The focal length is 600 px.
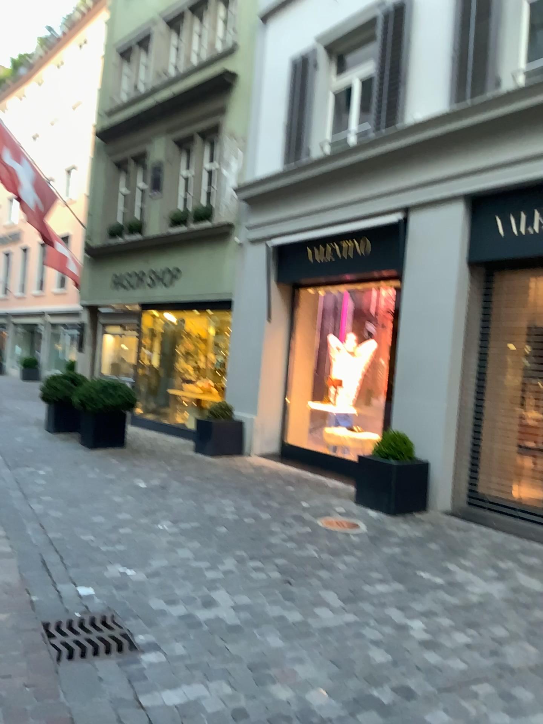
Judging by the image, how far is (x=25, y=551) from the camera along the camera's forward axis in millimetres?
3945

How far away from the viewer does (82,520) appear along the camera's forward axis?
4.68m

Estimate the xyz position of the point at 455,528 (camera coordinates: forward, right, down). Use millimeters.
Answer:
(4953, 1521, 1437)

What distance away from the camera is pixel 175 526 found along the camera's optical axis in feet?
15.2

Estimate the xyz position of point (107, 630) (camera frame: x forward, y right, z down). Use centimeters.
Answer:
(290, -78, 133)

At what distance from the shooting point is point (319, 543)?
175 inches

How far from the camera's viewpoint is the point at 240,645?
9.29ft

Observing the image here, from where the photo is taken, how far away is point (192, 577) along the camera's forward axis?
12.0ft

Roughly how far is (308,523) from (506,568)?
60.5 inches

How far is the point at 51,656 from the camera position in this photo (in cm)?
262

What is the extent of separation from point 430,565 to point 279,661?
5.79ft

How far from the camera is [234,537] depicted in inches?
175

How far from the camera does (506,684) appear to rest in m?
2.63

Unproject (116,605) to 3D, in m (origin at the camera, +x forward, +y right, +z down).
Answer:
(3.19, -0.82, 1.33)
